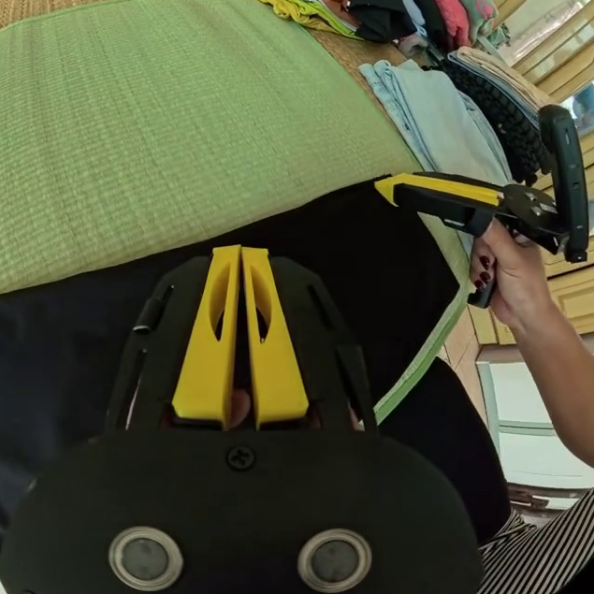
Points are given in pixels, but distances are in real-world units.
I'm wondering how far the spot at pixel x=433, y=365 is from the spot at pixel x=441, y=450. 13.4 cm
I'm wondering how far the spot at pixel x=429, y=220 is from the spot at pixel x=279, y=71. 39.4 cm
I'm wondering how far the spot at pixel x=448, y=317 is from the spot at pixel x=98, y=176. 56.6 cm
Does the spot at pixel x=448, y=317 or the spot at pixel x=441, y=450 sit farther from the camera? The spot at pixel x=448, y=317
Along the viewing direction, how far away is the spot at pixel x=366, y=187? 38.8 cm
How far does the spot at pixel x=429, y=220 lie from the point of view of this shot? 46.7 cm
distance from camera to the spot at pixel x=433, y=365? 40.3 cm
